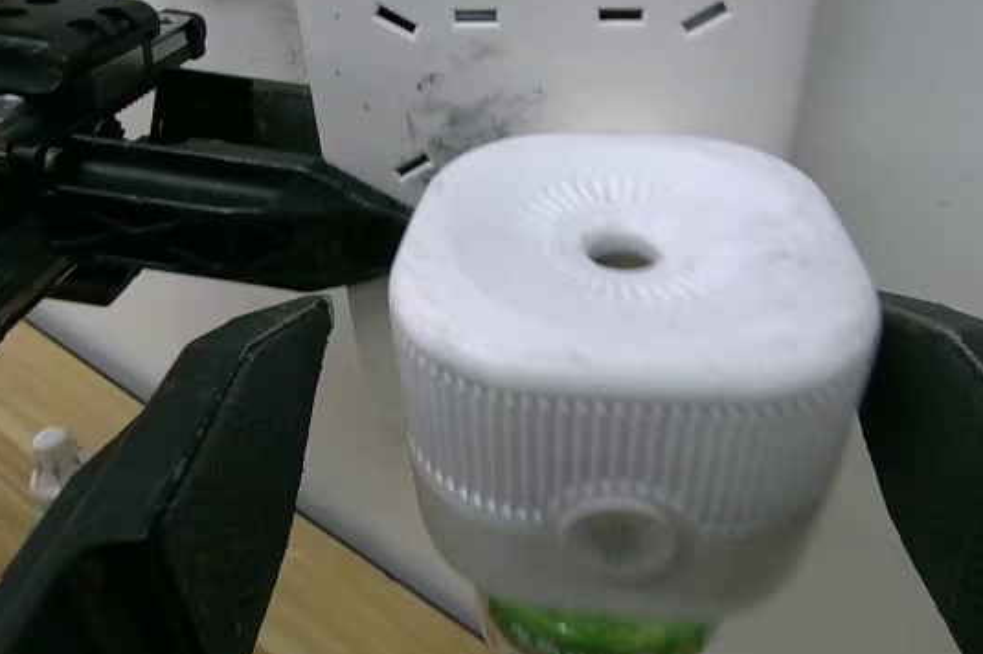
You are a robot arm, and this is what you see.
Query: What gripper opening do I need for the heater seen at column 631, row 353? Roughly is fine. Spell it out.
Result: Fifty millimetres.
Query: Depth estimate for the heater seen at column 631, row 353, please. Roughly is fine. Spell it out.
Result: Seventy-two millimetres.
